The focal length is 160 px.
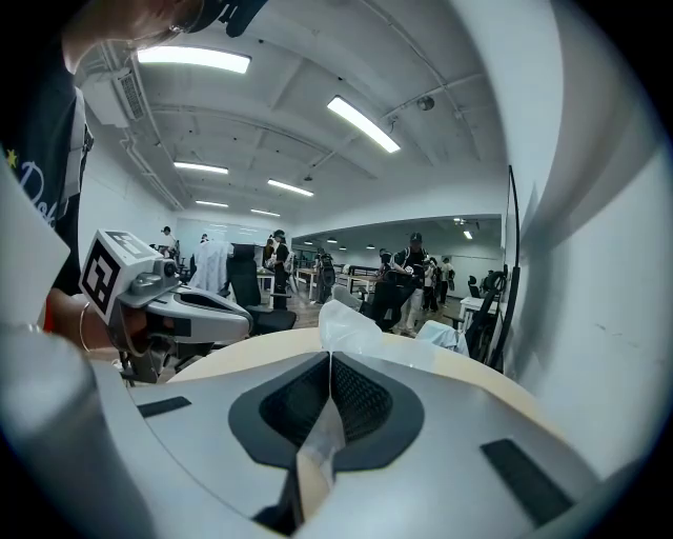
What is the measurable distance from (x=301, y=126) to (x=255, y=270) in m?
2.65

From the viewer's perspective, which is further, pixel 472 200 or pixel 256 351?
pixel 472 200

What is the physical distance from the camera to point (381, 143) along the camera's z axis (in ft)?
6.06

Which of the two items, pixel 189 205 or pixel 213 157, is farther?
pixel 189 205

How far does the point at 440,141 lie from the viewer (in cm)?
193.5

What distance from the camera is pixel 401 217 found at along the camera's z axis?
10.597ft

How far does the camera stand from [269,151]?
10.288 feet

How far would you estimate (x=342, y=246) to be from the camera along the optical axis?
5567 millimetres

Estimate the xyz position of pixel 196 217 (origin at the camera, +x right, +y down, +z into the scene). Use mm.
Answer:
(-5278, -2113, 4851)

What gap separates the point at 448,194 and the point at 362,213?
86.57 inches

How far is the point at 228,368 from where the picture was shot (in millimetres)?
360

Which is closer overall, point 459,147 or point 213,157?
point 459,147

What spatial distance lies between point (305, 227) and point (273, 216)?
1382 mm

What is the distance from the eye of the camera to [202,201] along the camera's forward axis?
189.45 inches

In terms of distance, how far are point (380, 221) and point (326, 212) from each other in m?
2.32

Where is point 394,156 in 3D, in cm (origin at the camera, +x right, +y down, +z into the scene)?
(133.3, -246.7, 282.0)

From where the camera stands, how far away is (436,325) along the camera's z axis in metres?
1.12

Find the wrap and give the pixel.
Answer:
(351, 325)
